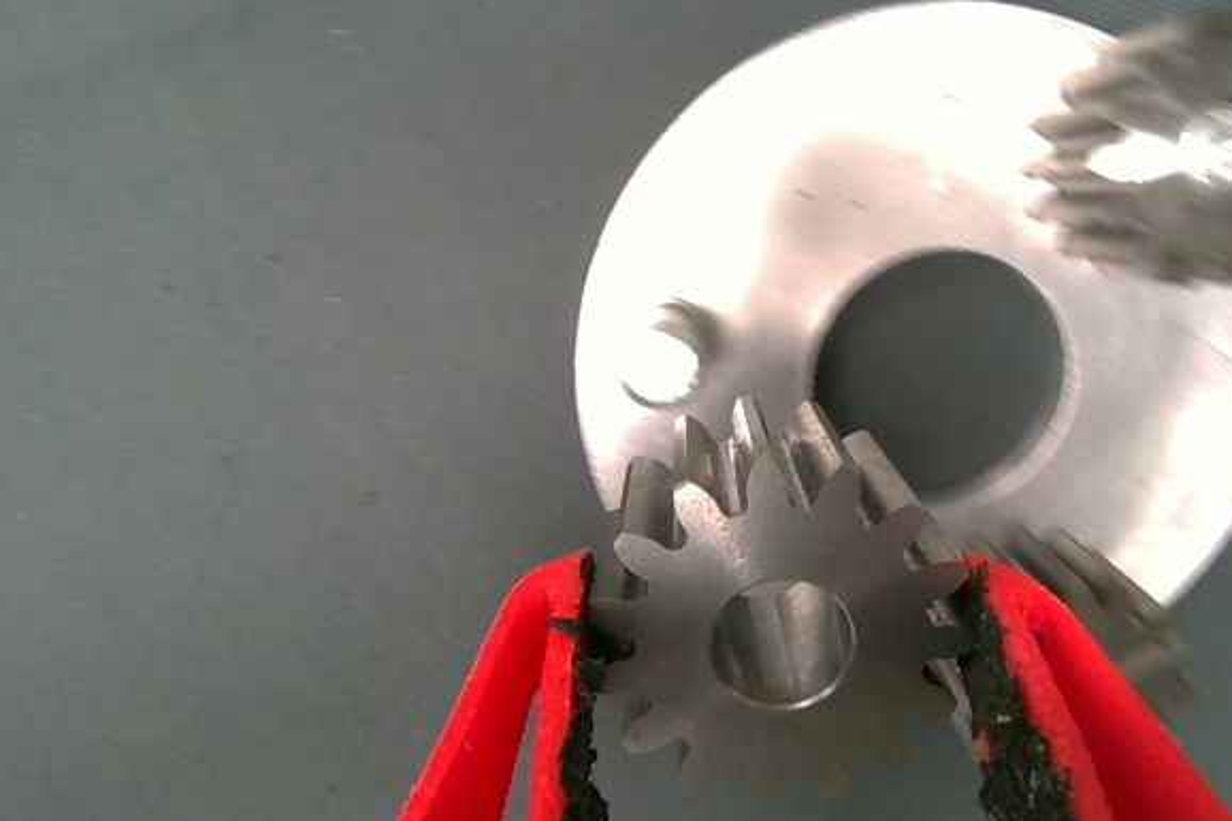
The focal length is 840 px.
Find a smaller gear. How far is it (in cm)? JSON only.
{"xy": [776, 617], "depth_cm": 9.7}
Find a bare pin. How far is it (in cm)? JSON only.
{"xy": [678, 346], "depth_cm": 15.8}
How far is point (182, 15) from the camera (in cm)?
15.3
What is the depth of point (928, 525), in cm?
9.0
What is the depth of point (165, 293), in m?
0.163
